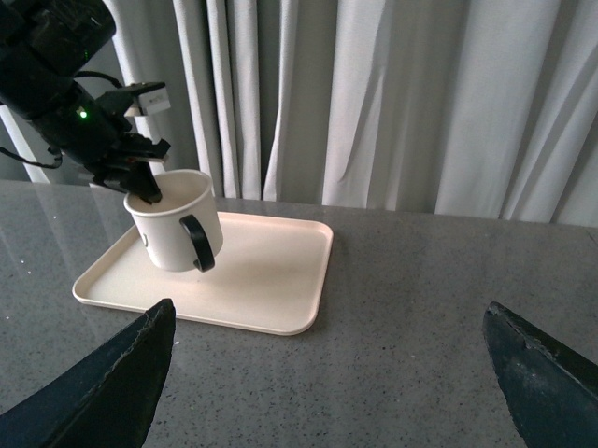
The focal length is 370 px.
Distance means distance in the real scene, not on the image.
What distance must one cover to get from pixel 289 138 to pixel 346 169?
10.5 centimetres

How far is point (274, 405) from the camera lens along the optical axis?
0.337 meters

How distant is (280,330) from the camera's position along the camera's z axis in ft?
1.324

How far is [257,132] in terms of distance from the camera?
0.602m

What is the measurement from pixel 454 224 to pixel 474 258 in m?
0.091

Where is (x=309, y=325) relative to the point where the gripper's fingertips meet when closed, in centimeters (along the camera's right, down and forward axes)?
(0.4, 8.5, 31.2)

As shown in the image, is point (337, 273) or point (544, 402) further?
point (337, 273)

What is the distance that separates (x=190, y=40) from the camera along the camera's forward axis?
52.8 centimetres

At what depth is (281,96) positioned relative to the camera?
21.46 inches

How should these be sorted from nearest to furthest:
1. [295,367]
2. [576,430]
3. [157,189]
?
[576,430], [295,367], [157,189]

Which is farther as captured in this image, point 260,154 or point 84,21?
point 260,154

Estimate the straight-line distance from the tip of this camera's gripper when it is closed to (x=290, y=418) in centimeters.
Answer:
27.0

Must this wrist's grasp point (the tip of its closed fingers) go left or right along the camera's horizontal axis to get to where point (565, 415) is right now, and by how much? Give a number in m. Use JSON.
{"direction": "right", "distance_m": 0.045}

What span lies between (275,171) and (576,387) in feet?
1.912

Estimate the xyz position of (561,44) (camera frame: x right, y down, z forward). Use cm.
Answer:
(32.4, -22.9, 45.7)

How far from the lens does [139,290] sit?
46.5 centimetres

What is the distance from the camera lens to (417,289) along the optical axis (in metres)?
0.468

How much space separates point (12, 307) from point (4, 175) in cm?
46.1

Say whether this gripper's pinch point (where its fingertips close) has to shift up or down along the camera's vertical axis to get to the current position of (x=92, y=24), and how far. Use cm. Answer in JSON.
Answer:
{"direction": "up", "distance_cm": 18.0}

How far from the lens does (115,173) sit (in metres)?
0.362

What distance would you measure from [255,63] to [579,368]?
55.2cm

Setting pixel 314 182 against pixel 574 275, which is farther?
pixel 314 182

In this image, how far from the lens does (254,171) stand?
25.32 inches

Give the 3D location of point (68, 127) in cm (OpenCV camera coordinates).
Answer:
(-19.5, -8.6, 31.2)

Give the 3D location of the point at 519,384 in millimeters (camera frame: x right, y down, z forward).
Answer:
(51, 36, 85)

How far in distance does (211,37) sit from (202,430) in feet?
1.611

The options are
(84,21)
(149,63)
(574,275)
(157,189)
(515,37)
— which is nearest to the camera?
(84,21)
